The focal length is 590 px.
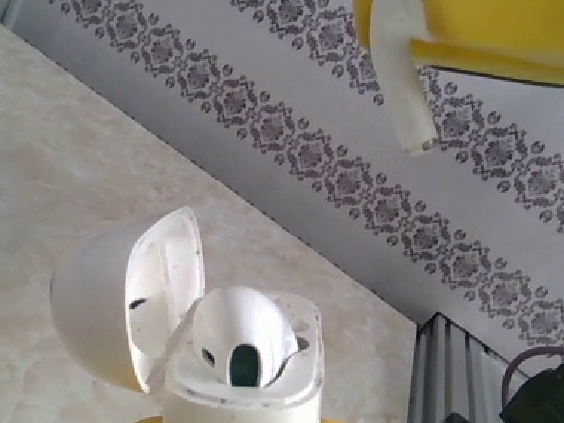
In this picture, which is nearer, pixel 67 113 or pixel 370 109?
pixel 67 113

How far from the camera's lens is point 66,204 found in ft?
1.614

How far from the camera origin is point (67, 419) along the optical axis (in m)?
0.320

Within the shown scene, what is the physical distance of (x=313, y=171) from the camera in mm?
761

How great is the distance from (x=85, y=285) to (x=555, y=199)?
712 millimetres

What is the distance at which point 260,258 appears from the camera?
61.4cm

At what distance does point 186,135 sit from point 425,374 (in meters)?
0.428

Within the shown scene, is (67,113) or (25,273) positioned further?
(67,113)

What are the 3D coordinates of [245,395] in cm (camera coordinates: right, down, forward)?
(-0.4, 2.2, 6.8)

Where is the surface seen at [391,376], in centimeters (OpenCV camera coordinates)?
(10.6, 16.1, 57.0)

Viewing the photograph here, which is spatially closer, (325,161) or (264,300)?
(264,300)

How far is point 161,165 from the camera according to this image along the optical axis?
25.98 inches

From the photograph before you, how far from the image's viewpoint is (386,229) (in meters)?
0.757

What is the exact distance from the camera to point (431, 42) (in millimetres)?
96

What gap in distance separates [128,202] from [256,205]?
10.36 inches

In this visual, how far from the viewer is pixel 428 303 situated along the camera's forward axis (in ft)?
2.522

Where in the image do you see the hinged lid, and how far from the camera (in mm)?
(120, 300), 70 mm
